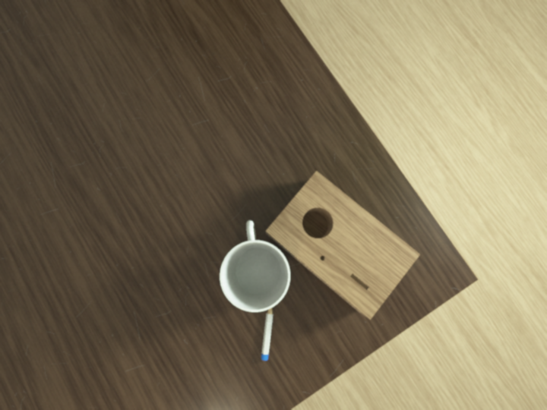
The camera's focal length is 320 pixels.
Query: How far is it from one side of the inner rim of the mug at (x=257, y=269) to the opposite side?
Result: 9.1 centimeters
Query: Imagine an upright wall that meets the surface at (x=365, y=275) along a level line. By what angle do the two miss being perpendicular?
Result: 0 degrees
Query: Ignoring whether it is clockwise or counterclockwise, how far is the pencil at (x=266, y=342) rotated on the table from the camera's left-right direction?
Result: 83 degrees
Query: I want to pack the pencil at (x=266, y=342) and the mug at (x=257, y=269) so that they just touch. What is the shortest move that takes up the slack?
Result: 1.2 centimeters
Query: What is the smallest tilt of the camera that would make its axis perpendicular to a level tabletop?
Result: 8 degrees
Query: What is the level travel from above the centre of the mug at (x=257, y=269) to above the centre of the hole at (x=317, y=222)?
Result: 11.9 centimeters
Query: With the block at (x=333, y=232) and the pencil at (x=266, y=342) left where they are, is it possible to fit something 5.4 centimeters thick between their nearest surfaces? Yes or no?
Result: yes
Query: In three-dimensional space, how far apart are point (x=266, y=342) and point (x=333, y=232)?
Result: 20.9 centimeters
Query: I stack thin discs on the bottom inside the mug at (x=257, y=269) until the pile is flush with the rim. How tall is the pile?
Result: 10.1 centimeters
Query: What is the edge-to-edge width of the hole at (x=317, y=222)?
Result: 4.7 centimeters
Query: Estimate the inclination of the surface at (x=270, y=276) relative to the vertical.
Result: 90 degrees
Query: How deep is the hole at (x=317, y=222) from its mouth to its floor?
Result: 4.7 centimeters
